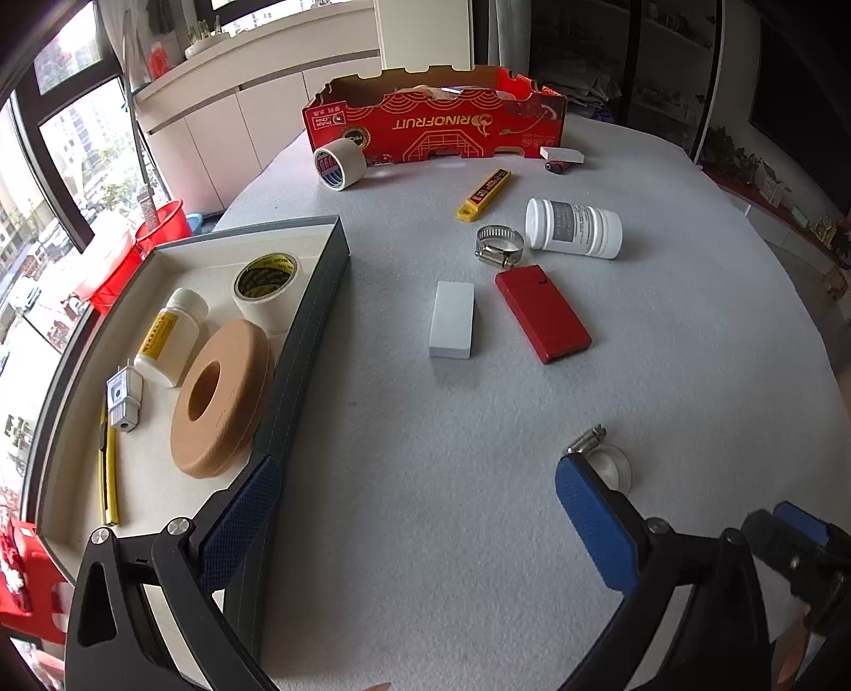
Query: So between the red case at x=545, y=315 and the white rectangular block at x=450, y=337, which one is the smaller item in reality?
Result: The white rectangular block
Query: What is the camera-frame offset (left/right, up/down, forward/back) of the white bottle at x=557, y=226 relative to the white rectangular block at x=450, y=337? No need to be exact.
Result: 3 inches to the right, 3 inches up and 1 inch forward
Query: In the frame, is the red case at x=545, y=315 to the right or to the left of the tape roll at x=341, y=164?
Result: Right
